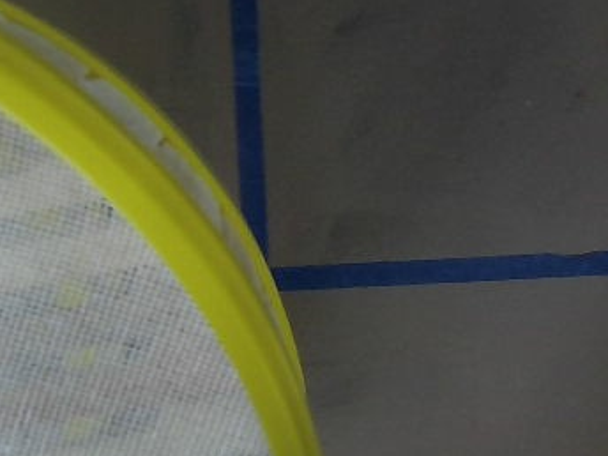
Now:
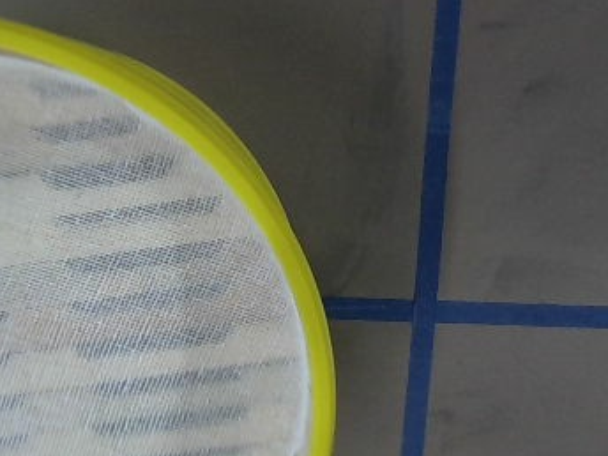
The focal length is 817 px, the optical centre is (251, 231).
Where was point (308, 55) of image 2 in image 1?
[93, 15]
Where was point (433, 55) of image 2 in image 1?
[231, 1]
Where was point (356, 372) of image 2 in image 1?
hidden
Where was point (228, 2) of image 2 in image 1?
out of view
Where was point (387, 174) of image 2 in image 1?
[198, 136]
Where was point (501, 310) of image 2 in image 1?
[341, 272]
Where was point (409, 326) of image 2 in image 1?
hidden
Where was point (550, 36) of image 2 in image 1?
out of view
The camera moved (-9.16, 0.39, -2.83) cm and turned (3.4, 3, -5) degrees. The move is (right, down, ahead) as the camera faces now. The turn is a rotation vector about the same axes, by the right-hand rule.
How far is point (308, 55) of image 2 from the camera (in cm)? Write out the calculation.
Same point in image 1: (93, 15)
Lens distortion: small
With the camera's turn undone = (93, 15) rotated by (-3.4, -3, 5) degrees = (68, 49)
Shift in x = 68 - 308 = -240 px
Pixels from centre = 68 - 251 = -183 px
Depth = (focal length * move right - pixels from centre * move ahead) / shift = (817 * (-9.16) - (-183) * (-2.83)) / (-240) = (-7483.72 - 517.89) / (-240) = -8001.61 / (-240) = 33.3 cm
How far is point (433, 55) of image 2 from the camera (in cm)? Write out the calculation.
Same point in image 1: (231, 1)
Lens distortion: small
With the camera's turn undone = (231, 1) rotated by (-3.4, -3, 5) degrees = (207, 49)
Shift in x = 207 - 433 = -226 px
Pixels from centre = 207 - 251 = -44 px
Depth = (focal length * move right - pixels from centre * move ahead) / shift = (817 * (-9.16) - (-44) * (-2.83)) / (-226) = (-7483.72 - 124.52) / (-226) = -7608.24 / (-226) = 33.7 cm
